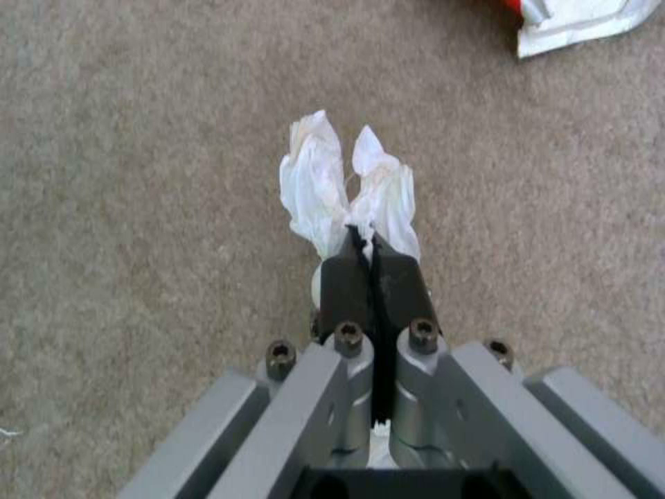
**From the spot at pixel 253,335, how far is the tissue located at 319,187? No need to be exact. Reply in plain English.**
About 6cm, straight-line.

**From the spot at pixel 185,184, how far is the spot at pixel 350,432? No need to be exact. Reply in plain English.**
About 12cm, straight-line.

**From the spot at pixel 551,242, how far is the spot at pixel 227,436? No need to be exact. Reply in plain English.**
About 15cm, straight-line.

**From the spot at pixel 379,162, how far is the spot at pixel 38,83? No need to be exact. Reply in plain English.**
About 20cm, straight-line.

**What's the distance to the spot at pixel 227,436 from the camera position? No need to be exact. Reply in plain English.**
The spot at pixel 227,436 sits about 7cm away.

